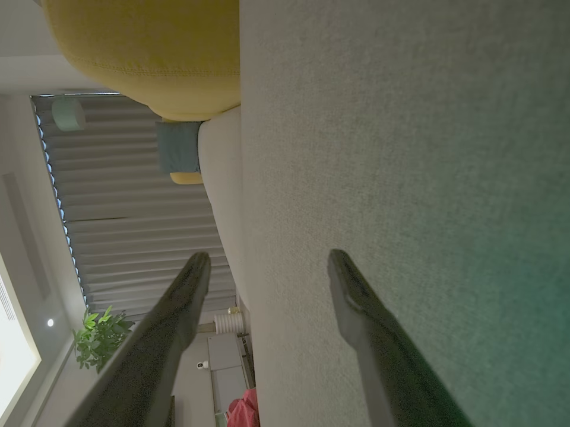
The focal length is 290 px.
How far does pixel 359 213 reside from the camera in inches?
5.54

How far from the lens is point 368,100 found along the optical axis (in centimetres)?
12.6

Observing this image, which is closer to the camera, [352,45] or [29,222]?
[352,45]

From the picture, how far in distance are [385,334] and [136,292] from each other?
4.518 m

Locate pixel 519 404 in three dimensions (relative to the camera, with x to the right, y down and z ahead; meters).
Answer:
(0.068, 0.055, 0.081)

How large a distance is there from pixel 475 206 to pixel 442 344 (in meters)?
0.051

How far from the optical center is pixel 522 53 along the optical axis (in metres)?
0.073

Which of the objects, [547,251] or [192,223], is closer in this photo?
[547,251]

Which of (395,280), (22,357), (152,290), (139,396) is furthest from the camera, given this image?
(152,290)

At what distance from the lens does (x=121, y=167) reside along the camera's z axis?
347.3 cm

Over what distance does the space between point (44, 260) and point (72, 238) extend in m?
0.425

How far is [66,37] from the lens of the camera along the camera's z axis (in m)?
0.459

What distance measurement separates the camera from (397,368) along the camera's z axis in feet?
0.201

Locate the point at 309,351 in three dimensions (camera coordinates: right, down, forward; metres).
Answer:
(0.018, 0.100, 0.206)

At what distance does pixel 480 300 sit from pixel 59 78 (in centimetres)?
295.8

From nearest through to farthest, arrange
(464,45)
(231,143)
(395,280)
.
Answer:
1. (464,45)
2. (395,280)
3. (231,143)

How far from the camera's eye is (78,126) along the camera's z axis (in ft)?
9.231

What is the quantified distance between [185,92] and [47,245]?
400.8 centimetres

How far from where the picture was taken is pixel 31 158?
10.370ft

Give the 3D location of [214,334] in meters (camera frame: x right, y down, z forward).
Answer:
(-0.899, 1.534, 3.549)

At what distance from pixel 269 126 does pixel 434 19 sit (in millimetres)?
159

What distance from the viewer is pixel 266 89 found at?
0.240 metres

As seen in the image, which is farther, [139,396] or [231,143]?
[231,143]
